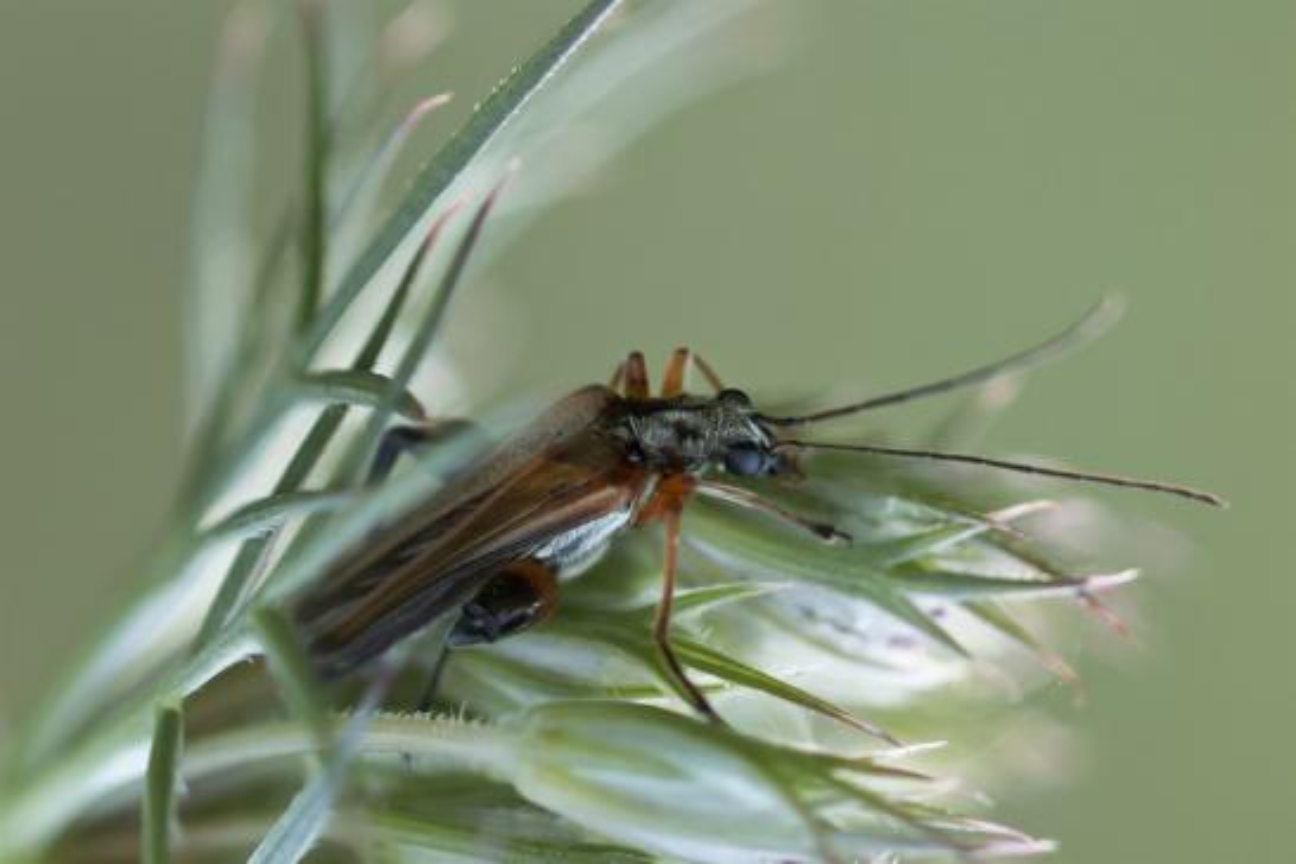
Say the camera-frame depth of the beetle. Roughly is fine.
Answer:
4 cm
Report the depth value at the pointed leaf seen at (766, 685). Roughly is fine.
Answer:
4 cm
